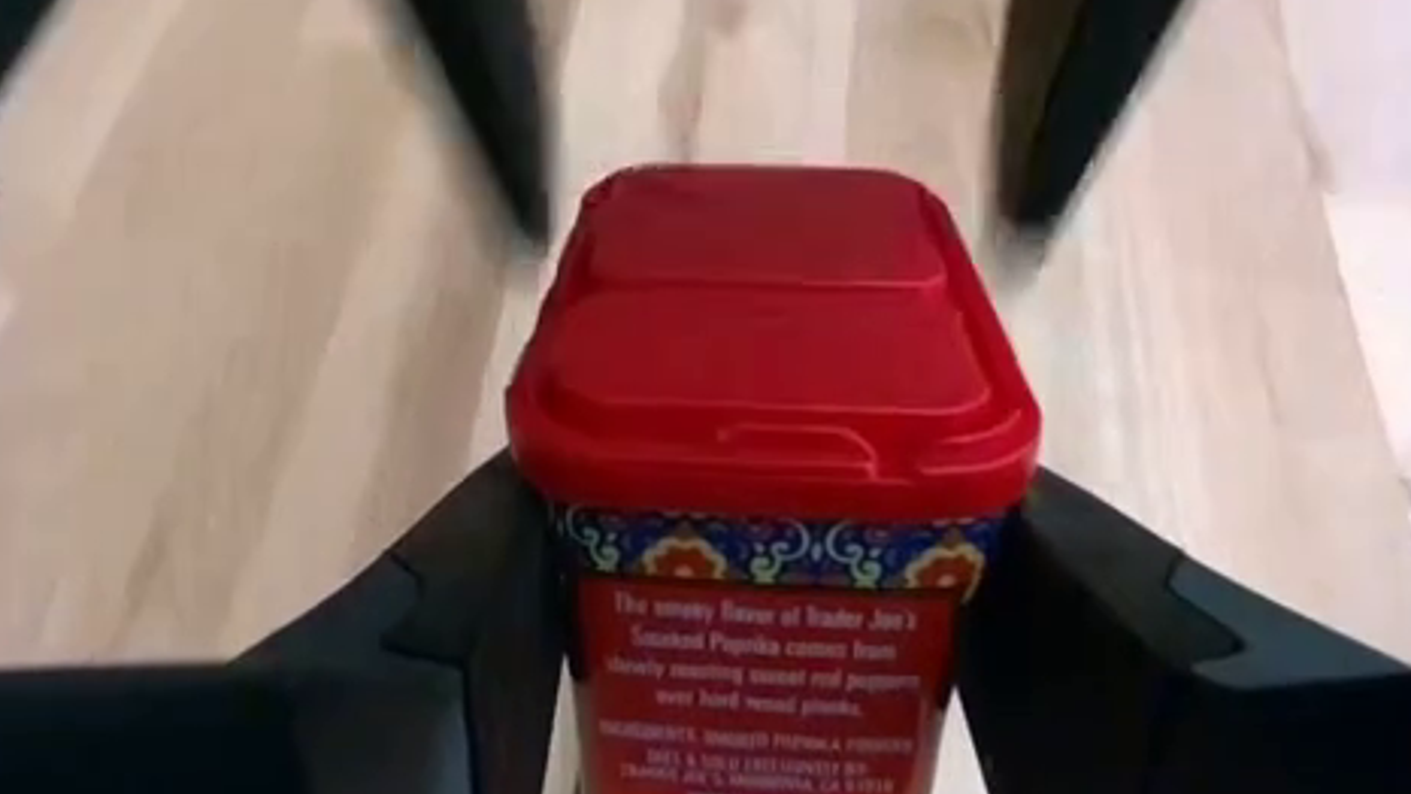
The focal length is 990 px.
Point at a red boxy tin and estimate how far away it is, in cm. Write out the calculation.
Pixel: (773, 419)
Edge pixels: (552, 506), (1009, 506)
Apparent size = 1009 - 552 = 457 px
Real size ≈ 3.9 cm
Distance from the camera = focal length × real size / apparent size = 990 × 3.9 / 457 = 8.4 cm
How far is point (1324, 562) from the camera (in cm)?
23.3
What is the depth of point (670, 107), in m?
0.314
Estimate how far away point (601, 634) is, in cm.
9.1
